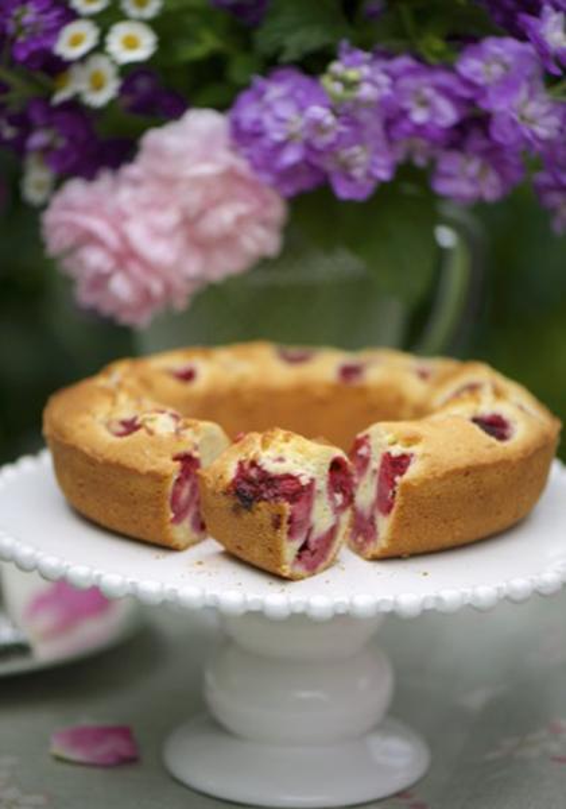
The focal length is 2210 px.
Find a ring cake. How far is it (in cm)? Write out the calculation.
Pixel: (283, 464)
Edges: (49, 444), (550, 456)
Size in the image = sqrt((550 - 49)^2 + (456 - 444)^2) = 501 px
Actual size ≈ 23.9 cm
Depth = focal length * actual size / size in the image = 2210 * 23.9 / 501 = 105.4 cm
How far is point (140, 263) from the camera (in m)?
1.19
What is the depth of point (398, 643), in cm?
126.2
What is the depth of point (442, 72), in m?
1.11
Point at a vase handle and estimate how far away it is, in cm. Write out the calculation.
Pixel: (454, 283)
Edges: (442, 352), (465, 212)
Size in the image = sqrt((465 - 442)^2 + (352 - 212)^2) = 142 px
Actual size ≈ 8.4 cm
Depth = focal length * actual size / size in the image = 2210 * 8.4 / 142 = 130.7 cm
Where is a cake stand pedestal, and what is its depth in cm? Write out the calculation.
Pixel: (297, 717)
Edges: (170, 736), (404, 726)
Size in the image = sqrt((404 - 170)^2 + (736 - 726)^2) = 234 px
Actual size ≈ 11.7 cm
Depth = focal length * actual size / size in the image = 2210 * 11.7 / 234 = 110.5 cm
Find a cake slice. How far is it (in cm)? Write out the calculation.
Pixel: (279, 502)
Edges: (202, 471), (347, 529)
Size in the image = sqrt((347 - 202)^2 + (529 - 471)^2) = 156 px
Actual size ≈ 7.1 cm
Depth = focal length * actual size / size in the image = 2210 * 7.1 / 156 = 100.6 cm
